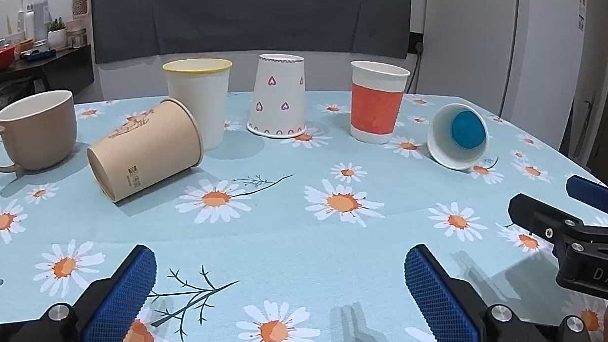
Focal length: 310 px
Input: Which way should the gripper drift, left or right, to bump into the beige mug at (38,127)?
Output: Left.
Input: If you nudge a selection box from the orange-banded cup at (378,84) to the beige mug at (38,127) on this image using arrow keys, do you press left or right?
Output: Left.
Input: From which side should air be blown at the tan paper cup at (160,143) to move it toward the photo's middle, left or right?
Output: Left.
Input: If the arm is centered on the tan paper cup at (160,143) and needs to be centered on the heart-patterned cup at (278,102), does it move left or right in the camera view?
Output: Right.
